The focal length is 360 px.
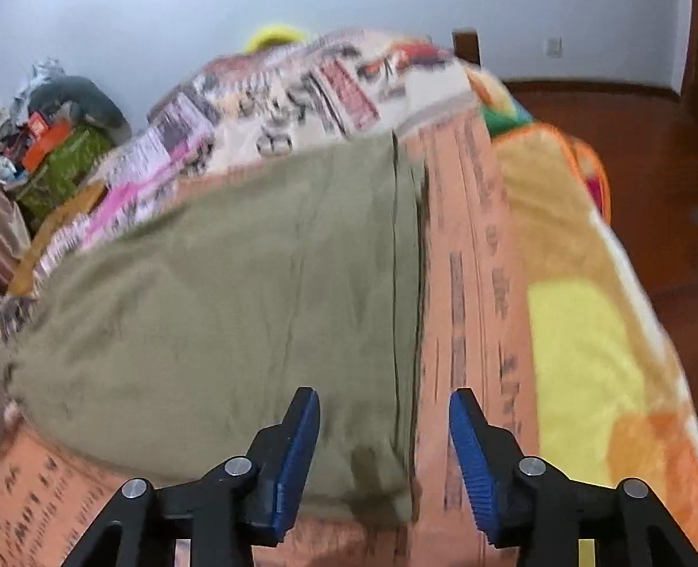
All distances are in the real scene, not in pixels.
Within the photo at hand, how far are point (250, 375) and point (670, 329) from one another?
3.187 ft

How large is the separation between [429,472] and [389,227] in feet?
0.557

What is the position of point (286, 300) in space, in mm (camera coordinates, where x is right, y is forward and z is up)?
(-41, 236, -11)

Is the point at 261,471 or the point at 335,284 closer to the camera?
the point at 261,471

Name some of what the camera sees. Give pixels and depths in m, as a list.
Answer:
- wooden floor (653, 171): 0.957 m

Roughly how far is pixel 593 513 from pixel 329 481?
124mm

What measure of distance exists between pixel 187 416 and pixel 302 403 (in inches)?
4.46

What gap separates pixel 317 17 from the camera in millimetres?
1218

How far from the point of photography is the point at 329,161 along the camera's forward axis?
341 mm

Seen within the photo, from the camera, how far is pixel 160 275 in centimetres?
27.1

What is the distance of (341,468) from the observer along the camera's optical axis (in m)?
0.156

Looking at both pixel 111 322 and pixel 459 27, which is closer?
pixel 111 322

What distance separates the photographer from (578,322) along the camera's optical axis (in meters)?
0.204

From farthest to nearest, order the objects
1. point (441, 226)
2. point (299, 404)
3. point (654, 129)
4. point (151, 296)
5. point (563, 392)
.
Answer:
1. point (654, 129)
2. point (441, 226)
3. point (151, 296)
4. point (563, 392)
5. point (299, 404)

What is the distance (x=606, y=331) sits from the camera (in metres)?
0.195

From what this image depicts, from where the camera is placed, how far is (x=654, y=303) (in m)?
0.690

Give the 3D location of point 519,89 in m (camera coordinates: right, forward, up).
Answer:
(0.807, 1.443, 0.982)

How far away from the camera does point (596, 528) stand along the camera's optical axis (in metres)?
0.052
